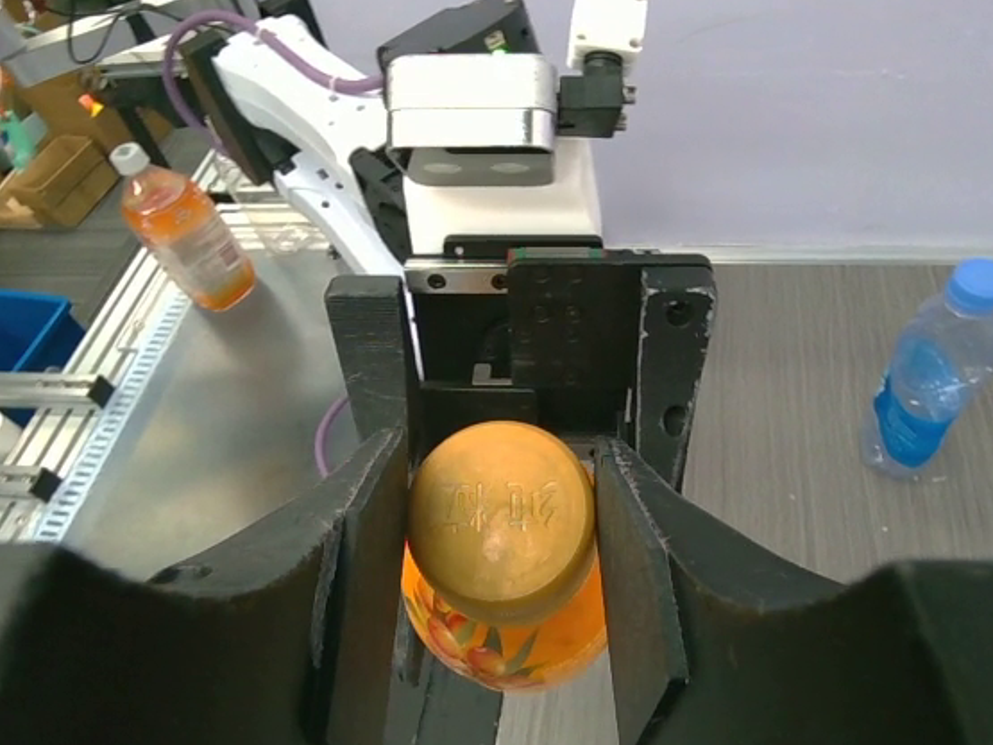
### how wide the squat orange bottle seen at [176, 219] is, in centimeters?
8.4cm.

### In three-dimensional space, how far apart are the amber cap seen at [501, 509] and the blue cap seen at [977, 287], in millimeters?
408mm.

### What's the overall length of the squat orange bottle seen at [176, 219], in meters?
0.202m.

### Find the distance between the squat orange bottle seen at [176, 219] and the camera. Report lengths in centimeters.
72.8cm.

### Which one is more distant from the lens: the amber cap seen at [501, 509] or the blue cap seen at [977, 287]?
The blue cap.

